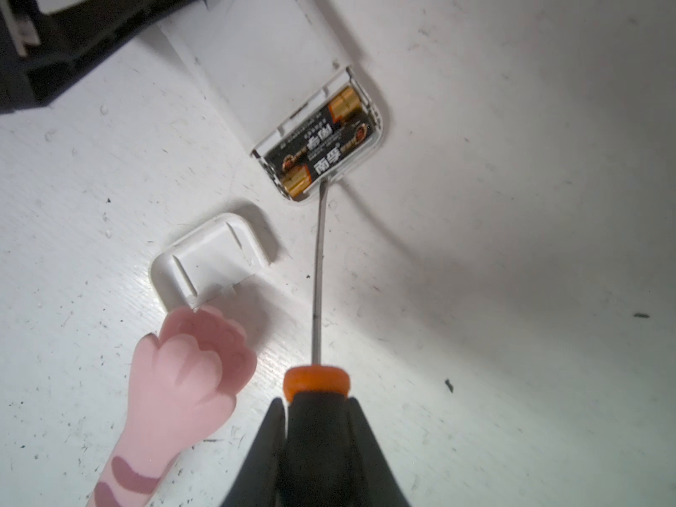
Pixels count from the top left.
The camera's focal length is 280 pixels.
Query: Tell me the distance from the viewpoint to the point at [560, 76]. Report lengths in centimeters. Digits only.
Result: 12.3
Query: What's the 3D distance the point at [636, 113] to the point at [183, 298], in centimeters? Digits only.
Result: 21.0
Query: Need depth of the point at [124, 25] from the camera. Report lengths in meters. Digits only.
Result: 0.086
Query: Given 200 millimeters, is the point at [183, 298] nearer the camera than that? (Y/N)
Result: Y
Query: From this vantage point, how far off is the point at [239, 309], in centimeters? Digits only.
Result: 13.8
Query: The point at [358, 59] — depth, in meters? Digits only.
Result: 0.120
